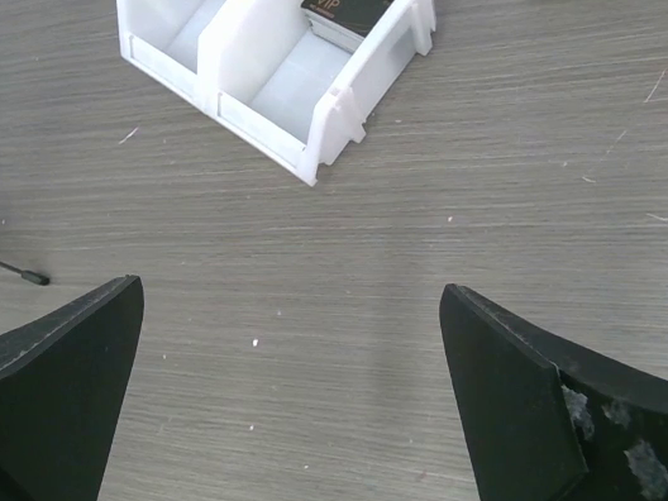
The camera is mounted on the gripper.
The spot at (318, 366) appears at a camera distance of 403 mm.
The distance separating the spot at (278, 447) and the spot at (315, 406) is roughly 40 mm.
The spot at (186, 203) has a depth from the camera of 469 mm.
Measured from the camera, the spot at (315, 406) is 397 mm away.
The spot at (278, 447) appears at a camera distance of 396 mm.
The camera is separated from the spot at (258, 165) by 459 mm.
The distance from the spot at (258, 165) to the spot at (186, 203) is 73 mm.
Taking depth into account, the spot at (575, 122) and the spot at (318, 366) are 254 mm apart.
